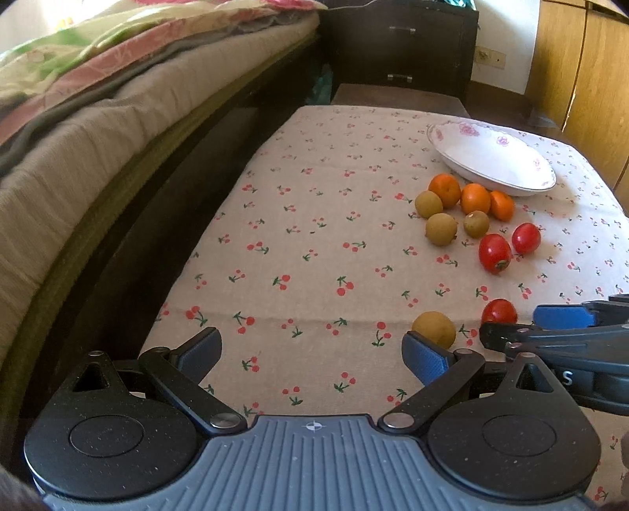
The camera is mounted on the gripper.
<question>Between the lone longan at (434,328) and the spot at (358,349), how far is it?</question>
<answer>Looks like 5.0 centimetres.</answer>
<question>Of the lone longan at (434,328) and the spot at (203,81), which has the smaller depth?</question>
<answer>The lone longan at (434,328), I think.</answer>
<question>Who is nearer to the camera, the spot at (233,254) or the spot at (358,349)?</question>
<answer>Pretty sure it's the spot at (358,349).</answer>
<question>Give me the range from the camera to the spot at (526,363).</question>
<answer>Roughly 7.5 centimetres from the viewpoint.</answer>
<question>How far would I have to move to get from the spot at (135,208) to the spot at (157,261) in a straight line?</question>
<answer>Just about 4.9 centimetres.</answer>
